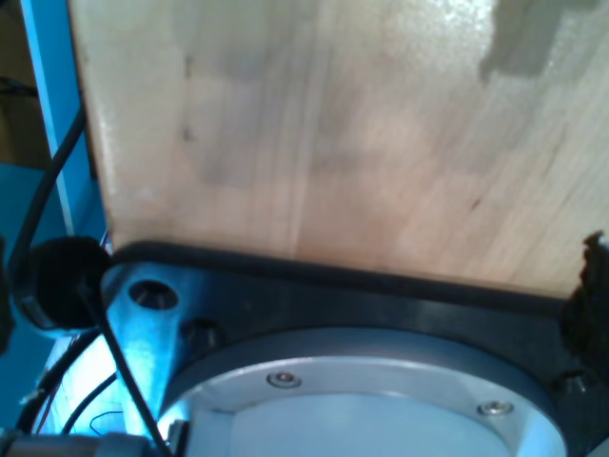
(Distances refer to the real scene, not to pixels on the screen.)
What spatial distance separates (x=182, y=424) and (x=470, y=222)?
3.53 inches

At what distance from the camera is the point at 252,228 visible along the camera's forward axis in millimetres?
129

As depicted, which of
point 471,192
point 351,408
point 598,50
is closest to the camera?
point 598,50

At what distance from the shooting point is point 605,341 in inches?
5.03

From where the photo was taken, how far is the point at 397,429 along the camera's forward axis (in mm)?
136

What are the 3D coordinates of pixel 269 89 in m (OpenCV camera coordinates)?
(-0.006, -0.026, 0.103)

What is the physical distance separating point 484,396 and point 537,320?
25 mm

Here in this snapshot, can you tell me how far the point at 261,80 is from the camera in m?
0.102

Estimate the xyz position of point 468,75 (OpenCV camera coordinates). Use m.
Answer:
(0.028, -0.027, 0.099)

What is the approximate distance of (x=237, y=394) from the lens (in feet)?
0.489

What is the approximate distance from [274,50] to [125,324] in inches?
3.33

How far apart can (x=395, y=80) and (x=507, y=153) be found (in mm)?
27

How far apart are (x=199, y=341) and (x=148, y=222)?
0.037 meters

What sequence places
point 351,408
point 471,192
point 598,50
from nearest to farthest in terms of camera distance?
point 598,50
point 471,192
point 351,408

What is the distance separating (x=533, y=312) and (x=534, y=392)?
2.4 cm

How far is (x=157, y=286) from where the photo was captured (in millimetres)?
139

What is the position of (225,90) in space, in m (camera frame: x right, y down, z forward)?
(-0.014, -0.025, 0.104)

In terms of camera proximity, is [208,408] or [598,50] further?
[208,408]

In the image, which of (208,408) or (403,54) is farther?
(208,408)

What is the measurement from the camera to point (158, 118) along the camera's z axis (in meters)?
0.110

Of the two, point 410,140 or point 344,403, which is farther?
point 344,403

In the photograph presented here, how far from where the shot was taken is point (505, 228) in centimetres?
12.3

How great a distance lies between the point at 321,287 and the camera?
133mm
